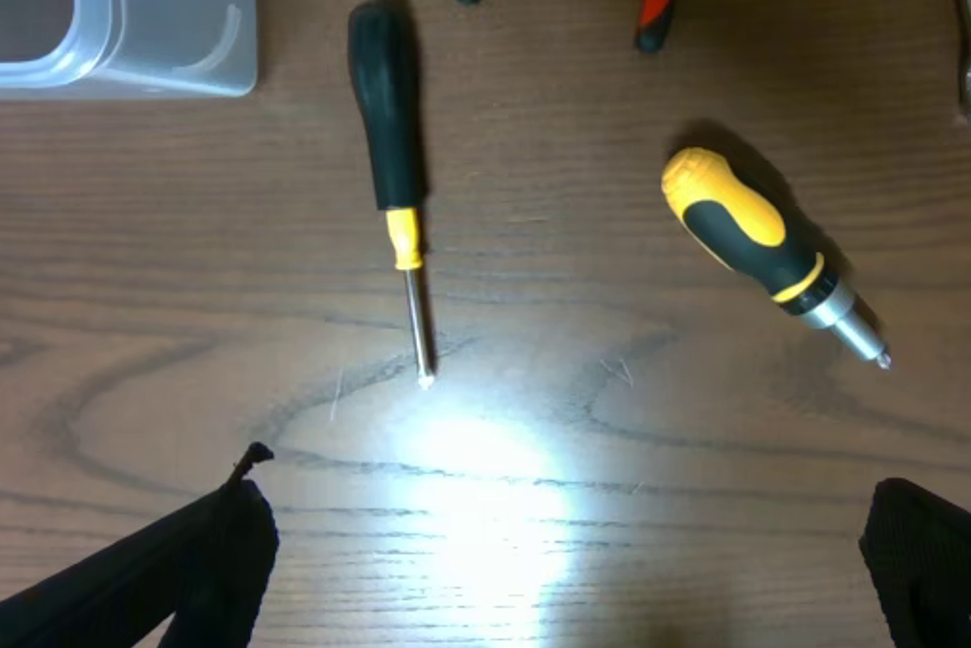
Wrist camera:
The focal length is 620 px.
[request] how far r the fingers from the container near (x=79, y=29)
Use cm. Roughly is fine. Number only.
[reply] 17
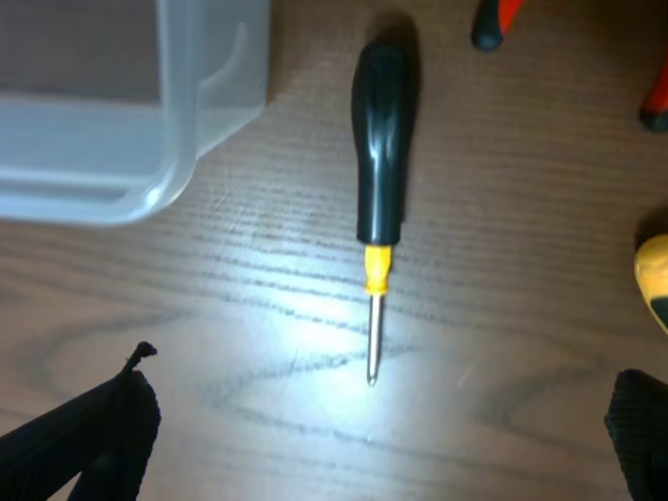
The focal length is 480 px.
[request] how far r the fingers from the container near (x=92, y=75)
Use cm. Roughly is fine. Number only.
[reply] 18
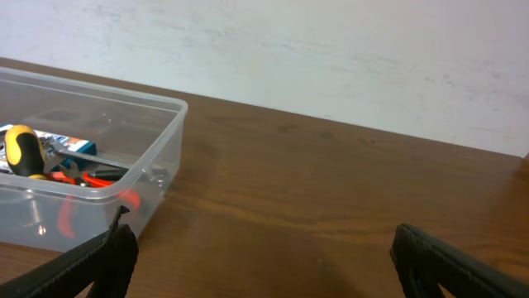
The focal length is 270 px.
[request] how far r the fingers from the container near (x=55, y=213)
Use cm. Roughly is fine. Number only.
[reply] 20
